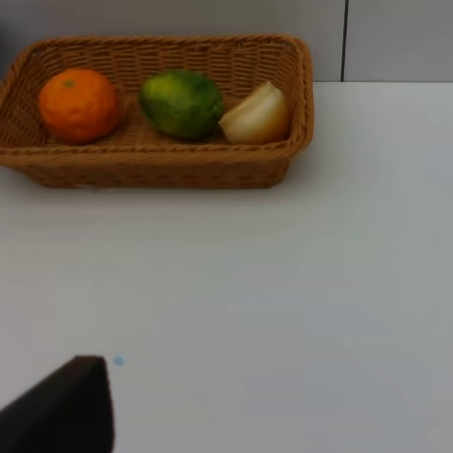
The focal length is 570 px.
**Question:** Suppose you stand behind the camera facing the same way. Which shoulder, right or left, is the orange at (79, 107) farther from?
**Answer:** right

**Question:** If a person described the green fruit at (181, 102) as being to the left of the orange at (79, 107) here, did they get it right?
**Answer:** no

